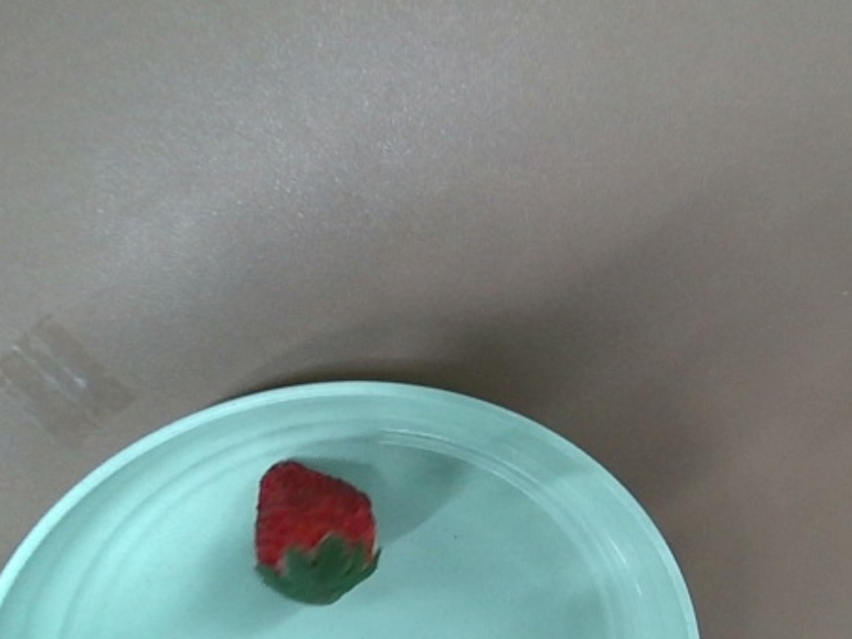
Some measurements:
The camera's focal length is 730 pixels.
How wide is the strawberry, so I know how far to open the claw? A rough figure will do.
1 inch
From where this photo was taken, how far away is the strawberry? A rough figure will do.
7 inches
